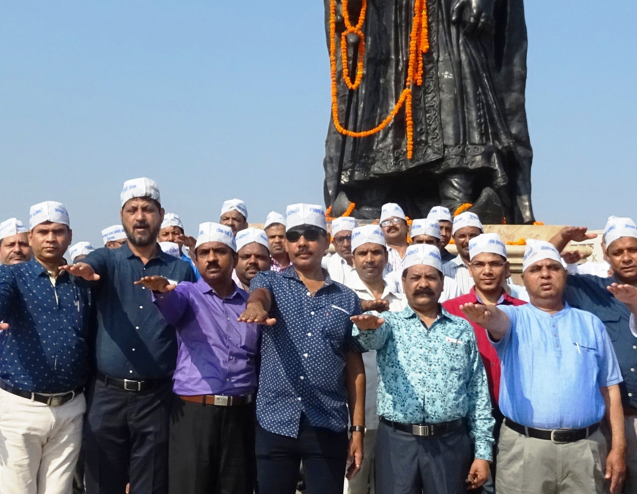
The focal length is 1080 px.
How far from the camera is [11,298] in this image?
4.56m

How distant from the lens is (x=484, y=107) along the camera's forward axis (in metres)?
8.50

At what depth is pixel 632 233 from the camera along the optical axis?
4.51 metres

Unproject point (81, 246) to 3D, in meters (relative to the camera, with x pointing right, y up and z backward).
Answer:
(-1.39, 0.01, -6.42)

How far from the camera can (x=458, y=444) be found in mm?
4263

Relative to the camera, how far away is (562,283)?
4.33m

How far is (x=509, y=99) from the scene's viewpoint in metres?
8.73

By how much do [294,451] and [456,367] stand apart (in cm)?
72

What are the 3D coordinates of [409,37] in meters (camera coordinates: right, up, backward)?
(0.73, 1.67, -8.61)

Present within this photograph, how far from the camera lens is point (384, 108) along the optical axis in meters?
8.75

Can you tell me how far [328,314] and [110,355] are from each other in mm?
952

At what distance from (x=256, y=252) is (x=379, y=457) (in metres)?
1.04

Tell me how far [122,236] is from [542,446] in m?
3.26

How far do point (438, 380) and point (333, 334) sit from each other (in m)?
0.45

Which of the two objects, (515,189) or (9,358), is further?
(515,189)

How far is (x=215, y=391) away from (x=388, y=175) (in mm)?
4459

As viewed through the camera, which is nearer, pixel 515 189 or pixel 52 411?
pixel 52 411

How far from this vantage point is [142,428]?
15.0 ft

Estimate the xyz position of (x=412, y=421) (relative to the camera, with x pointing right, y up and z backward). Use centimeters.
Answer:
(37, -68, -426)

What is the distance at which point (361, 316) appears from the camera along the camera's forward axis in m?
4.18
